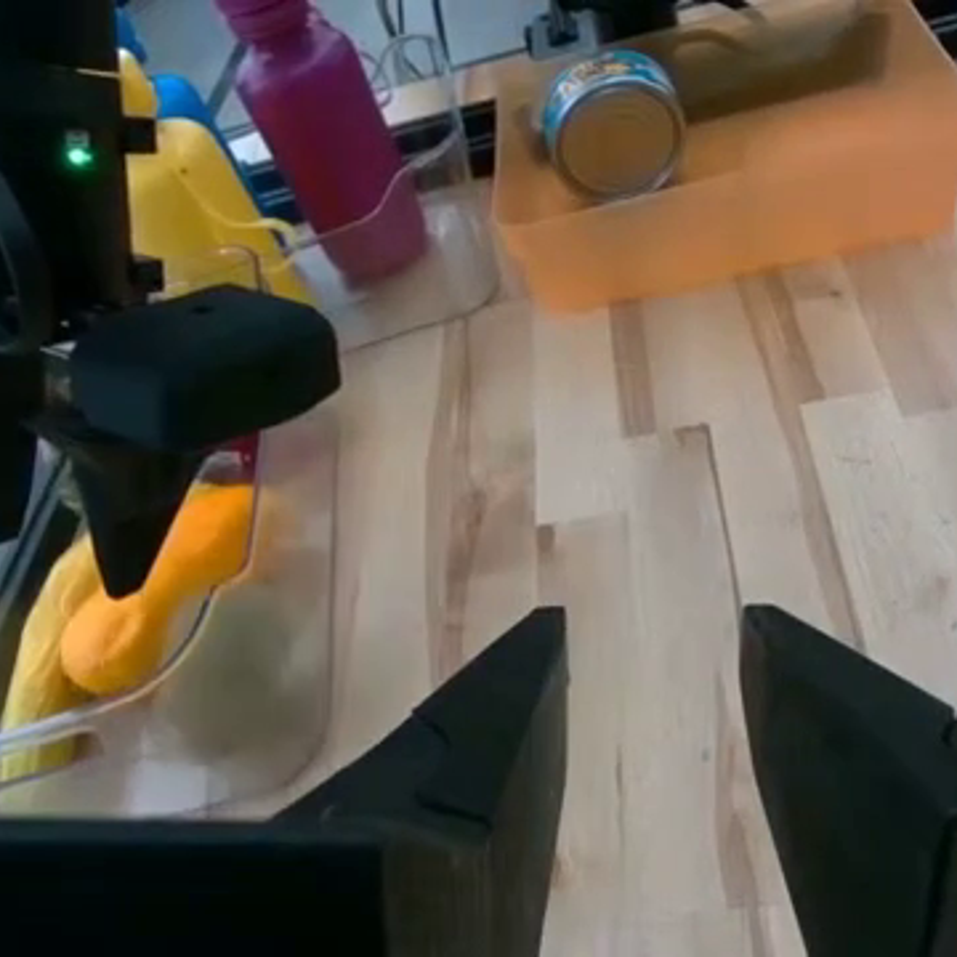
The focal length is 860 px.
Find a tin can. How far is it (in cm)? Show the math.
Position in the image: (610, 110)
Endpoints: (545, 142), (679, 108)
Apparent size = √((679 - 545)² + (142 - 108)²) = 138 px
True size ≈ 8.1 cm
Distance from the camera = focal length × true size / apparent size = 860 × 8.1 / 138 = 50.5 cm
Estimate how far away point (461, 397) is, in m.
0.48
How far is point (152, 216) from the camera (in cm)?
43.8
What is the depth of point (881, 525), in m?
0.36
